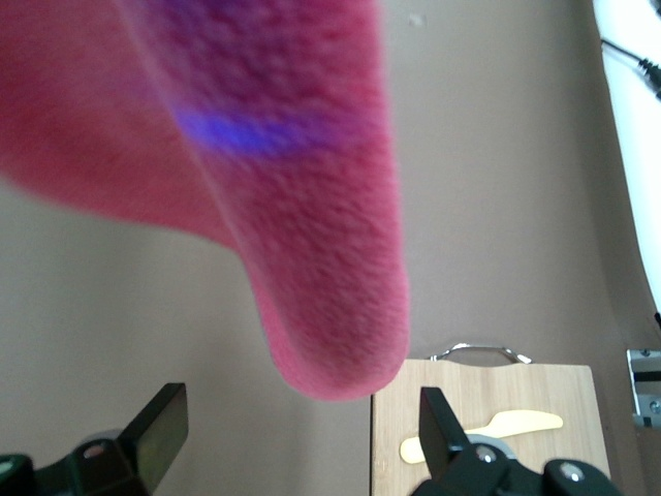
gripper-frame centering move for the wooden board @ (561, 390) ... right by 25.9 cm, then down by 12.1 cm
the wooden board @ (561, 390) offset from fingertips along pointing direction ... 24.8 cm
